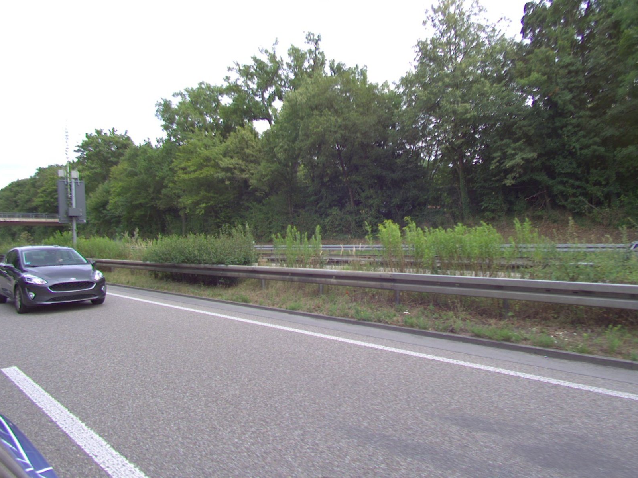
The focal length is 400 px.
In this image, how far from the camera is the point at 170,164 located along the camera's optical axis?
157 feet

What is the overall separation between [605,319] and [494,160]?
65.1 feet

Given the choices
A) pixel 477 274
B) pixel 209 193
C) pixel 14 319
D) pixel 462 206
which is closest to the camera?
pixel 477 274

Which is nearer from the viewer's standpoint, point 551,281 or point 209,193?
point 551,281

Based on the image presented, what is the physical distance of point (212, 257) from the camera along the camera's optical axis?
37.1ft

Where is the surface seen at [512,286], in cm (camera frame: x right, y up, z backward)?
(288, -68, -586)

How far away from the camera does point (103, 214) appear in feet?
208

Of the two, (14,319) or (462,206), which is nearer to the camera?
(14,319)

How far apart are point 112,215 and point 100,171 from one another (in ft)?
58.7

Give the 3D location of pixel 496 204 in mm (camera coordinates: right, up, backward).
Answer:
(10974, 2084, -24420)

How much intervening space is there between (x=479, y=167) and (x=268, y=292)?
19.8 m

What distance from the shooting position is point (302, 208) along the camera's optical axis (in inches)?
1491

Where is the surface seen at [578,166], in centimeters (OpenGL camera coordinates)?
(1405, 380, -2120)

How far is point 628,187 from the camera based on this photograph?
2077 centimetres

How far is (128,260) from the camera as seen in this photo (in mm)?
16377

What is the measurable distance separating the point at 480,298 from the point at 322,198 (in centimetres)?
2820

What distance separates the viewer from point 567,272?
576 centimetres

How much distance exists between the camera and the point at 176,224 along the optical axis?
50440mm

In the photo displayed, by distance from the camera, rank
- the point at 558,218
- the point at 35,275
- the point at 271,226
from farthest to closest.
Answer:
the point at 271,226, the point at 558,218, the point at 35,275

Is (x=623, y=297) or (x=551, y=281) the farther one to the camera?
(x=551, y=281)

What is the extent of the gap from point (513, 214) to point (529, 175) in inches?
112

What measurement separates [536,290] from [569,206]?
19480 millimetres

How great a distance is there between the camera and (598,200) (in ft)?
77.6
